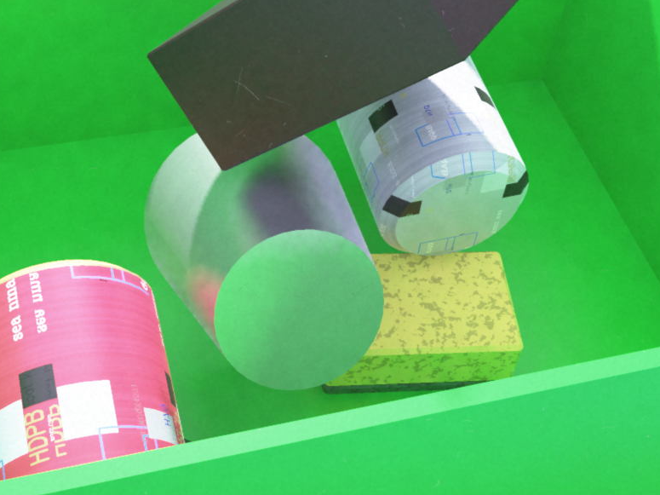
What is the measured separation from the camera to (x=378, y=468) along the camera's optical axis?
34.8 cm

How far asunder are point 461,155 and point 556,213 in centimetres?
14.3

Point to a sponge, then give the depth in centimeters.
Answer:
(438, 325), 51.7 centimeters

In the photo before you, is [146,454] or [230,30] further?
[230,30]

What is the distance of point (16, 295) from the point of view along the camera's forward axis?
41.8 cm

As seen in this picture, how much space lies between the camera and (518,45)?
0.655 meters

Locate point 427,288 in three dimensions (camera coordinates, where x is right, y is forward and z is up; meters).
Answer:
(0.045, 0.530, -0.019)

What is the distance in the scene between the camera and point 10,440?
0.394m

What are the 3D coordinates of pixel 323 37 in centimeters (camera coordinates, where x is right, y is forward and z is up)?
(-0.2, 38.7, 7.1)

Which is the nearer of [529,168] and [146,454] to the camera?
[146,454]

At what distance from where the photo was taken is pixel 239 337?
414 mm

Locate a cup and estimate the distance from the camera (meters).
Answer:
(266, 261), 0.406 meters

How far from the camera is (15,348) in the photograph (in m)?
0.408

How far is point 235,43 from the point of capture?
406 mm

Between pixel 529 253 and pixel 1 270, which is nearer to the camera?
pixel 1 270

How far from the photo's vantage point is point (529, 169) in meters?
0.633

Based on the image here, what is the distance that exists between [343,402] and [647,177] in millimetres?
198

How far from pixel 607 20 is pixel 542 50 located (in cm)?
6.9

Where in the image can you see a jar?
(436,163)

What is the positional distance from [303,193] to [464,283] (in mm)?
128
